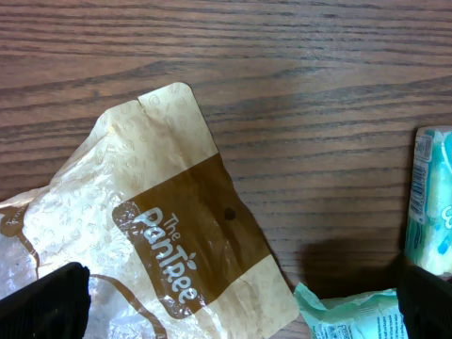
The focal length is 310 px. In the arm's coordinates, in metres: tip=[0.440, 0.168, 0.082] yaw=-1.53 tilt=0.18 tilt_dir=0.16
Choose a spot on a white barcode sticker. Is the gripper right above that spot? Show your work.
White barcode sticker: pixel (421, 166)
Spot straight below the gripper: (256, 191)
Offset right in the picture ≈ 0.085 m
Offset up in the picture ≈ 0.022 m
Picture right, in the arm's axes = (cos(yaw), sin(yaw)) = (cos(-1.53), sin(-1.53)) = (0.041, -0.999)
Picture up, in the arm's axes = (-sin(yaw), cos(yaw)) = (0.999, 0.041)
Move = offset right × picture right + offset up × picture up = 0.085 × (0.041, -0.999) + 0.022 × (0.999, 0.041) = (0.025, -0.084) m
New position = tip + move = (0.440, 0.168) + (0.025, -0.084) = (0.465, 0.084) m
Length of the move = √(0.025² + (-0.084)²) = 0.088 m
Lined up (within 0.02 m)? 0.088 ≥ 0.02, so no
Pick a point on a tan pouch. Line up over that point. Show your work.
Tan pouch: pixel (138, 213)
Spot straight below the gripper: (256, 191)
Offset right in the picture ≈ -0.057 m
Offset up in the picture ≈ -0.001 m
Picture right, in the arm's axes = (cos(yaw), sin(yaw)) = (cos(-1.53), sin(-1.53)) = (0.041, -0.999)
Picture up, in the arm's axes = (-sin(yaw), cos(yaw)) = (0.999, 0.041)
Move = offset right × picture right + offset up × picture up = -0.057 × (0.041, -0.999) + (-0.001) × (0.999, 0.041) = (-0.003, 0.057) m
New position = tip + move = (0.440, 0.168) + (-0.003, 0.057) = (0.437, 0.225) m
Length of the move = √((-0.003)² + 0.057²) = 0.057 m
Already lined up (within 0.02 m)? 0.057 ≥ 0.02, so no
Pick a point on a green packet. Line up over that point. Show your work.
Green packet: pixel (363, 315)
Spot straight below the gripper: (256, 191)
Offset right in the picture ≈ 0.056 m
Offset up in the picture ≈ -0.054 m
Picture right, in the arm's axes = (cos(yaw), sin(yaw)) = (cos(-1.53), sin(-1.53)) = (0.041, -0.999)
Picture up, in the arm's axes = (-sin(yaw), cos(yaw)) = (0.999, 0.041)
Move = offset right × picture right + offset up × picture up = 0.056 × (0.041, -0.999) + (-0.054) × (0.999, 0.041) = (-0.052, -0.058) m
New position = tip + move = (0.440, 0.168) + (-0.052, -0.058) = (0.388, 0.110) m
Length of the move = √((-0.052)² + (-0.058)²) = 0.078 m
Already lined up (within 0.02 m)? 0.078 ≥ 0.02, so no
